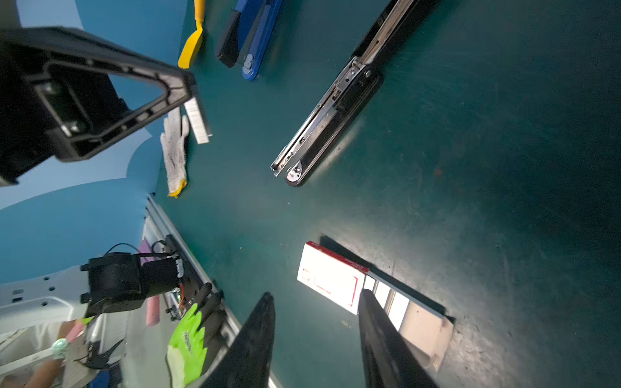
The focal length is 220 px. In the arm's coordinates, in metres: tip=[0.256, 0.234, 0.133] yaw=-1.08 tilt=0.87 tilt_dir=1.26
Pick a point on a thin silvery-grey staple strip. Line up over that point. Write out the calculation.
Thin silvery-grey staple strip: at (198, 123)
Where the gripper would land: (400, 253)
Offset right in the picture ≈ -0.096 m
Offset up in the picture ≈ 0.094 m
Picture right, in the arm's axes = (cos(yaw), sin(yaw)) = (cos(-1.08), sin(-1.08)) = (0.471, -0.882)
Picture up, in the arm's axes = (-sin(yaw), cos(yaw)) = (0.882, 0.471)
Move = offset right × picture right + offset up × picture up = -0.096 × (0.471, -0.882) + 0.094 × (0.882, 0.471) = (0.038, 0.129) m
Target = tip + move = (0.256, 0.234) + (0.038, 0.129) = (0.294, 0.363) m
Length of the move = √(0.038² + 0.129²) = 0.134 m
Already lined up (within 0.02 m)? 0.134 ≥ 0.02, so no
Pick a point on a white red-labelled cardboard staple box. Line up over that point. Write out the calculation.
White red-labelled cardboard staple box: at (329, 275)
Where the gripper would land: (400, 253)
Offset right in the picture ≈ -0.064 m
Offset up in the picture ≈ -0.024 m
Picture right, in the arm's axes = (cos(yaw), sin(yaw)) = (cos(-1.08), sin(-1.08)) = (0.471, -0.882)
Picture up, in the arm's axes = (-sin(yaw), cos(yaw)) = (0.882, 0.471)
Move = offset right × picture right + offset up × picture up = -0.064 × (0.471, -0.882) + (-0.024) × (0.882, 0.471) = (-0.051, 0.045) m
Target = tip + move = (0.256, 0.234) + (-0.051, 0.045) = (0.205, 0.279) m
Length of the move = √((-0.051)² + 0.045²) = 0.068 m
Already lined up (within 0.02 m)? 0.068 ≥ 0.02, so no
